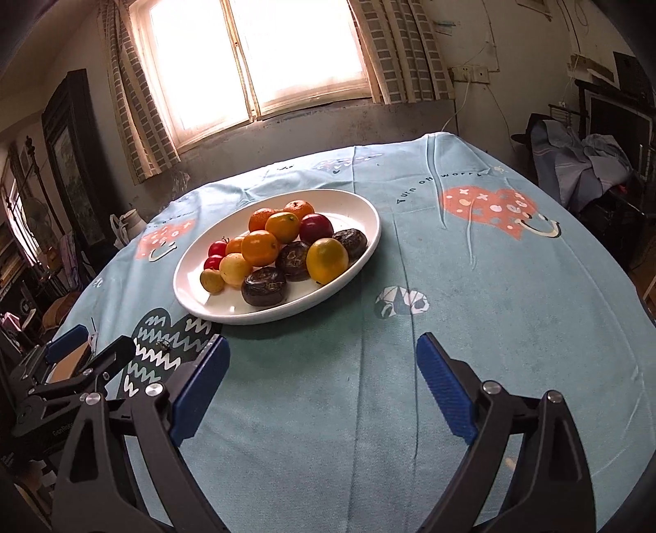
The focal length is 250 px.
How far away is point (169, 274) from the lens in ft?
1.119

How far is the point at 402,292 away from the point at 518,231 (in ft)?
0.525

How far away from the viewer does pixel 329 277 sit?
0.225 m

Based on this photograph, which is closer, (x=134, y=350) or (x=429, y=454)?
(x=429, y=454)

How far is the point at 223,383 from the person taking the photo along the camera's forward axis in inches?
7.17

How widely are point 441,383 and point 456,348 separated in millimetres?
85

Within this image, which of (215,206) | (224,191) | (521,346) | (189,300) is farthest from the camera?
(224,191)

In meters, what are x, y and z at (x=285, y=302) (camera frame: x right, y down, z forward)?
(-0.037, 0.033, 0.235)

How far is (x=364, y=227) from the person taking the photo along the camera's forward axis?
0.954ft

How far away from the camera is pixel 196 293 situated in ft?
0.880

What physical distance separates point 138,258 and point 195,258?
209 mm

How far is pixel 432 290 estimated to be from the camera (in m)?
0.199

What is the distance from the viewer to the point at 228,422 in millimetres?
153

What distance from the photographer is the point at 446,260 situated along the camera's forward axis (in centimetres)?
21.9

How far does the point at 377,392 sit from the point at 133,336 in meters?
0.298

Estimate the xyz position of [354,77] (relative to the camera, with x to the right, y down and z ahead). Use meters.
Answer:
(0.133, -0.842, 0.875)

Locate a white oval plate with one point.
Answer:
(193, 304)

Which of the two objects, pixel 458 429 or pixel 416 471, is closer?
pixel 458 429
